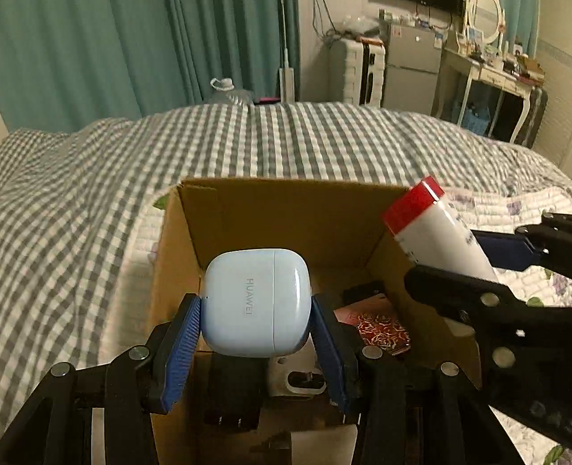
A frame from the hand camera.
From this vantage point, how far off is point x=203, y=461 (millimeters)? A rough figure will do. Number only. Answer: 151
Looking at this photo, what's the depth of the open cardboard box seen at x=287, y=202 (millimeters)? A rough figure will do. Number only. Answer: 205
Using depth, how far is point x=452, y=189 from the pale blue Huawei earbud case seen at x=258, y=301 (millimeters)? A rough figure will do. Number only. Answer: 319
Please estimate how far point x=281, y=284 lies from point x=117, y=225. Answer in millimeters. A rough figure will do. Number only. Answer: 234
